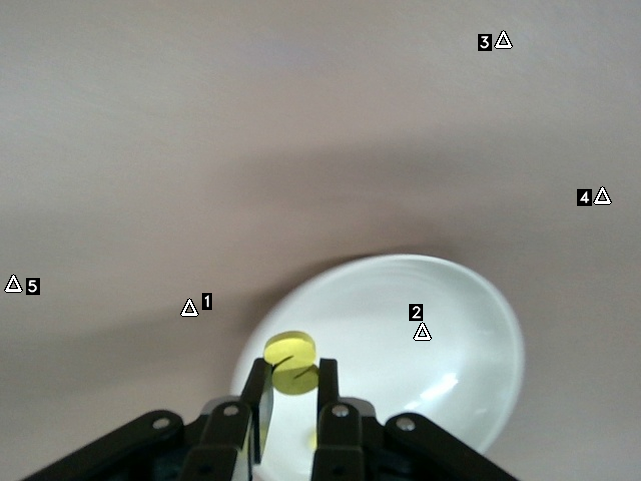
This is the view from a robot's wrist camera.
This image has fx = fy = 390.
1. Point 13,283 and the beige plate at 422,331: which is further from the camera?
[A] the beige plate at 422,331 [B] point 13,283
A
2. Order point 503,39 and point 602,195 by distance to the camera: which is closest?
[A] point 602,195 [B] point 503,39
B
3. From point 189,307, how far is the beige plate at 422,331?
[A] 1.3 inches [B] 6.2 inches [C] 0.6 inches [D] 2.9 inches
B
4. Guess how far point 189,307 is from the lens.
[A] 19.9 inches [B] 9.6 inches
B
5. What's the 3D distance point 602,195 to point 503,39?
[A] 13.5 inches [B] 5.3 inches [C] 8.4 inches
B
